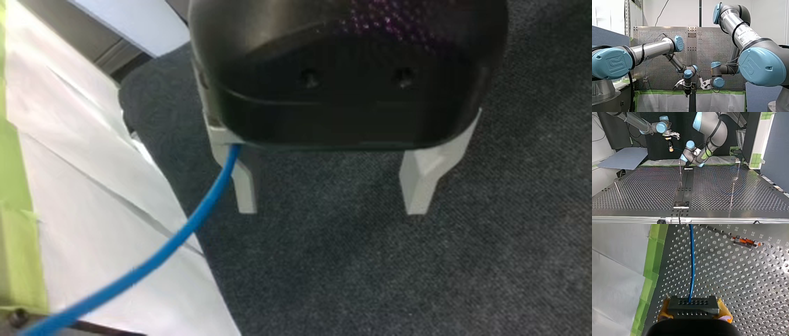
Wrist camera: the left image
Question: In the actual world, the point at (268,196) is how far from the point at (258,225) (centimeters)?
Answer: 5.2 cm

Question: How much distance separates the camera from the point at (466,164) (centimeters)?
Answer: 51.7 cm

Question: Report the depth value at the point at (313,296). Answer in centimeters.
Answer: 52.3 cm

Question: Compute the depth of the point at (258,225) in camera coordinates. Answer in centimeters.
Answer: 61.9 cm

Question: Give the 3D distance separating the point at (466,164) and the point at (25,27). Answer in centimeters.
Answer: 63.5 cm

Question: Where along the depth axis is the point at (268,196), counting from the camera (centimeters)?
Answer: 64.7 cm

